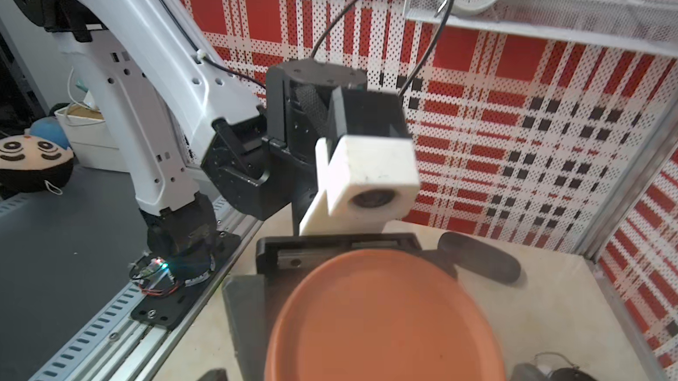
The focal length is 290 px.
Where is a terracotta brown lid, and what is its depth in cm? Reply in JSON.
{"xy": [385, 377], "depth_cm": 10.1}
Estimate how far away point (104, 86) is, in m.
0.307
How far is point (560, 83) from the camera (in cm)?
52.6
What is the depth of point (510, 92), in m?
0.550
